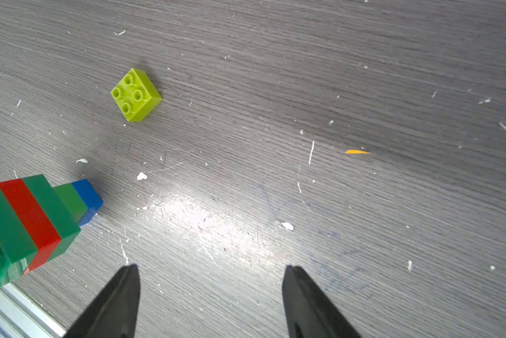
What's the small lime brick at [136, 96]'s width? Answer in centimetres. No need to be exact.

3 centimetres

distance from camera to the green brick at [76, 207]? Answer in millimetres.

236 millimetres

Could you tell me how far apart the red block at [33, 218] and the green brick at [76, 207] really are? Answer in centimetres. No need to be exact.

4 centimetres

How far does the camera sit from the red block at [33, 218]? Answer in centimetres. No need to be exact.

20 centimetres

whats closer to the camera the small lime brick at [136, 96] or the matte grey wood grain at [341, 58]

the matte grey wood grain

